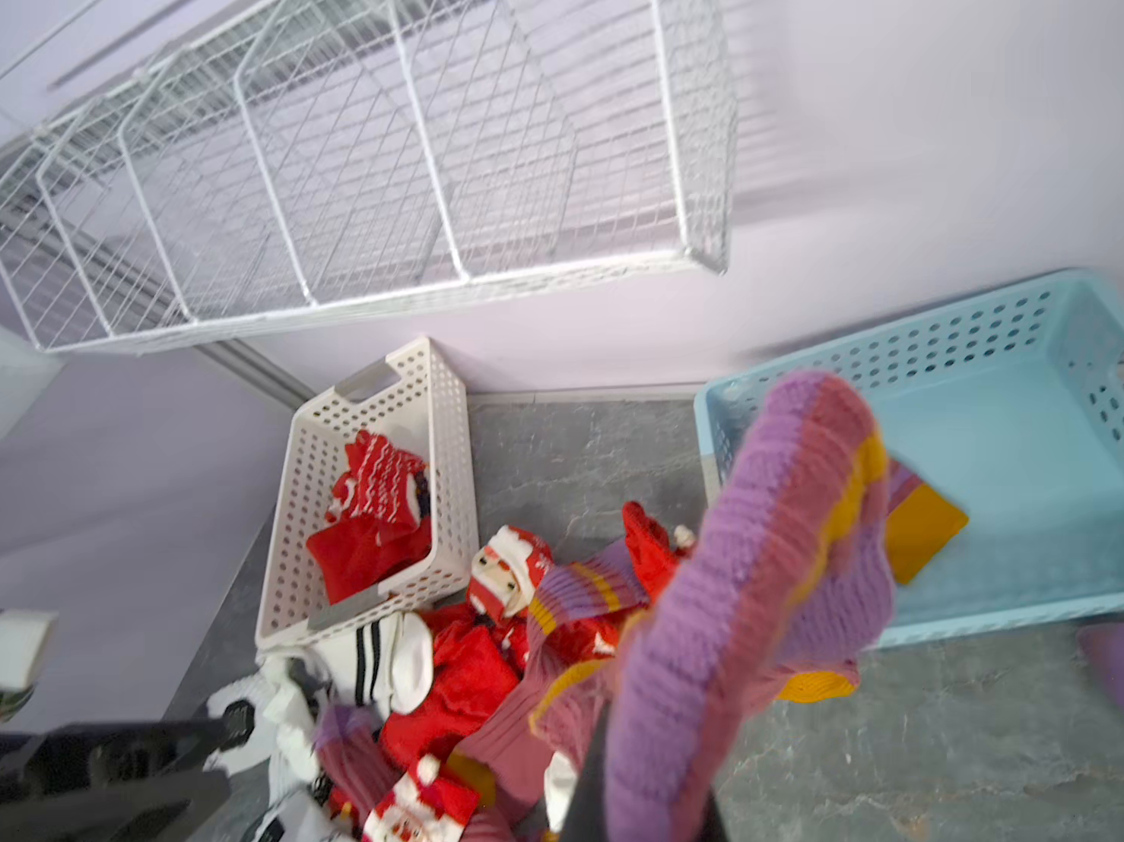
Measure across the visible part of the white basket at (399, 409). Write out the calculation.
Real size ≈ 22.2 cm
Edge pixels: (278, 500), (473, 483)
Apparent size = √((473 − 278)² + (500 − 483)²) = 196 px
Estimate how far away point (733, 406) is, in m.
0.452
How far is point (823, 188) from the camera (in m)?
0.335
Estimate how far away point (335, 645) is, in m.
0.516
